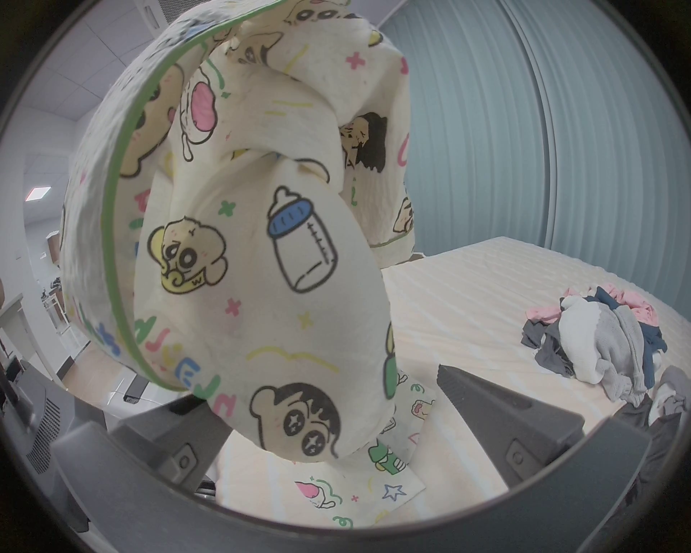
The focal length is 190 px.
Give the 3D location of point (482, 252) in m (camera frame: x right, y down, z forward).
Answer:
(0.659, -0.119, 0.773)

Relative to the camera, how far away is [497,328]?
336 mm

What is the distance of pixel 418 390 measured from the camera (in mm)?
253

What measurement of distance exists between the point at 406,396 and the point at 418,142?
208.6 cm

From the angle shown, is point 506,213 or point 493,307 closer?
point 493,307

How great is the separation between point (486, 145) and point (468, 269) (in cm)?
115.3

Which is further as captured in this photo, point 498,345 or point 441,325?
point 441,325

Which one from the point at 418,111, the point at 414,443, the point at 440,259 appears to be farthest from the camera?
the point at 418,111

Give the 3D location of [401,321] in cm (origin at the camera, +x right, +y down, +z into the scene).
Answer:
(13.3, 10.5, 42.6)

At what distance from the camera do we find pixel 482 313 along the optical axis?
0.390 metres

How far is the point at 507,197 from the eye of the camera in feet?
3.273

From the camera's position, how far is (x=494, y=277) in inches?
21.05

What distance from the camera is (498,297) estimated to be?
17.06 inches

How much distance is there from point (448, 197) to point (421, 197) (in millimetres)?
337

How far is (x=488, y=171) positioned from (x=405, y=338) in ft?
4.849

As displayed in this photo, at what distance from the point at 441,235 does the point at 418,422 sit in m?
1.847

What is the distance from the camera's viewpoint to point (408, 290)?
1.825 feet

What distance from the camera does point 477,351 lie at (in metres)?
0.297

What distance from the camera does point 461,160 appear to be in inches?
48.20

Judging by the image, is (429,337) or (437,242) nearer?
(429,337)

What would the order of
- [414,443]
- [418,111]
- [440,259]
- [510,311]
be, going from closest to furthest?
[414,443] < [510,311] < [440,259] < [418,111]

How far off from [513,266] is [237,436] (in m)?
0.950

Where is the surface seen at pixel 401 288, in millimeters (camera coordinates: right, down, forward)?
(179, 37, 575)
